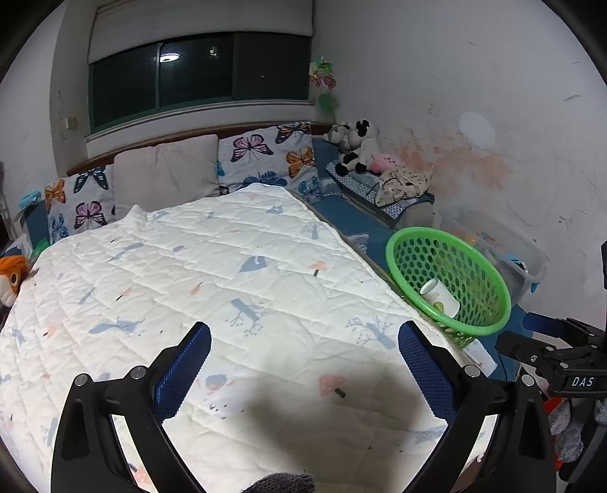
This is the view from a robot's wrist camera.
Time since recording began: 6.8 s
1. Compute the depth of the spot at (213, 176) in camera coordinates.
1072 millimeters
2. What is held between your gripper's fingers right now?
Nothing, they're open and empty.
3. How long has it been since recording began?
6.8 seconds
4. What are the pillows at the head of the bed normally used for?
Resting your head on
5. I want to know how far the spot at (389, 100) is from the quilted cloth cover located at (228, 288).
1395 millimeters
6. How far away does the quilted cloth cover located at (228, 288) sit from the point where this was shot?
310 millimeters
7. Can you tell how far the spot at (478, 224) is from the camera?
818 millimeters
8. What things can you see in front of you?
I see a bed with a patterned quilt, pillows, stuffed toys, a green basket, a clear plastic bin and a dark window.
